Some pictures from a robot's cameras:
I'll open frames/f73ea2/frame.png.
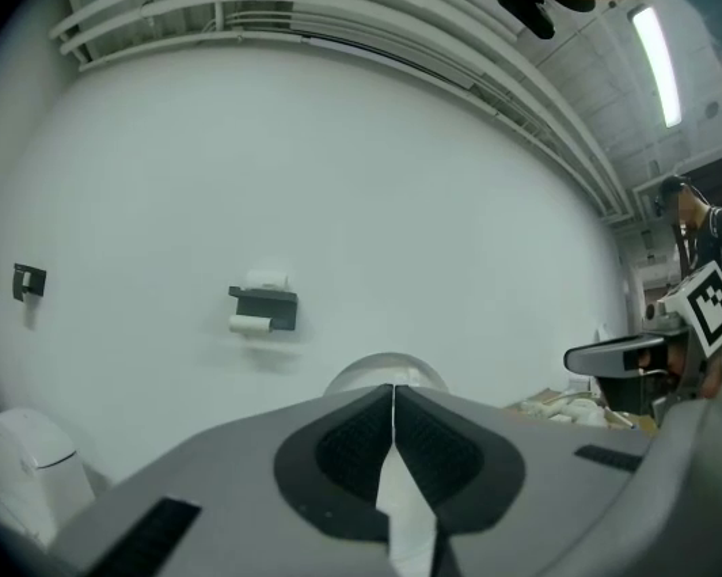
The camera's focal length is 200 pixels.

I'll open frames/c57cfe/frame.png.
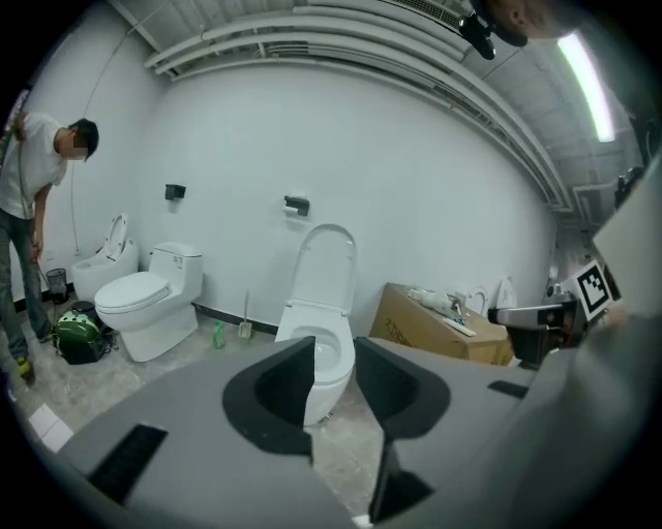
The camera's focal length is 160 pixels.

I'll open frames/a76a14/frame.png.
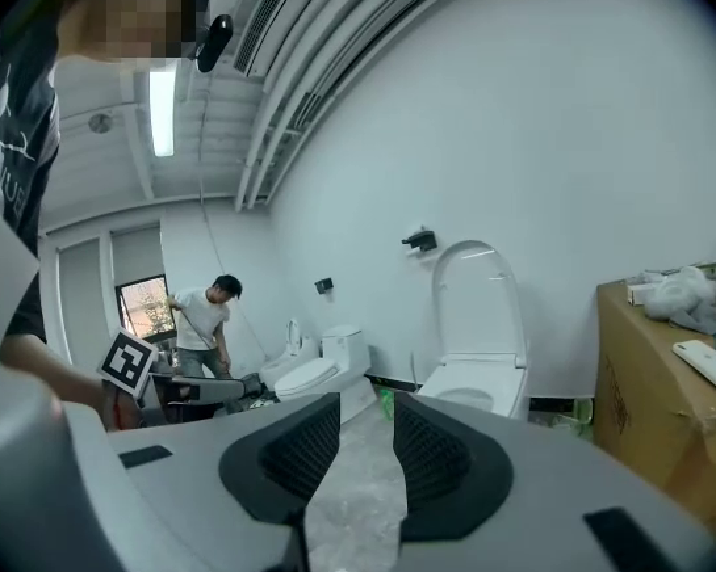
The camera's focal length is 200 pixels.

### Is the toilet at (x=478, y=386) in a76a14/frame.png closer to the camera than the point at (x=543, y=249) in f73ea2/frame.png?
Yes.

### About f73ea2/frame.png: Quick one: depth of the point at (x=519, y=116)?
107.1 centimeters.

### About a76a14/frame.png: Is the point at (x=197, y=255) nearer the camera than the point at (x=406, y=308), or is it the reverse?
The point at (x=406, y=308).

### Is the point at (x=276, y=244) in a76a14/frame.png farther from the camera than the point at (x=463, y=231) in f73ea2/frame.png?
Yes.

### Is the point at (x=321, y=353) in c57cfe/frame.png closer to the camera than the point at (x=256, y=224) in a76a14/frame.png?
Yes.

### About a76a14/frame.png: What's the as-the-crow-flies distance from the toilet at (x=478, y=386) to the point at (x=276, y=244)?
290.1 centimeters.

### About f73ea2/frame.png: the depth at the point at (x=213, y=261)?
54.4 centimeters.

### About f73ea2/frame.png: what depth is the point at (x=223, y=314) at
53.1 centimeters.

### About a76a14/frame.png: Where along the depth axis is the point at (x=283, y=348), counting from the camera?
250.8 centimeters.

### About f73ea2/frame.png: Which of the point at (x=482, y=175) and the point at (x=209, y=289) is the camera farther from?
The point at (x=482, y=175).

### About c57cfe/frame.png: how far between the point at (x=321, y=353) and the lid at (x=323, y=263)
51.1 centimeters.

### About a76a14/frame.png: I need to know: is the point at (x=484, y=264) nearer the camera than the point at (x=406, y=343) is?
Yes.

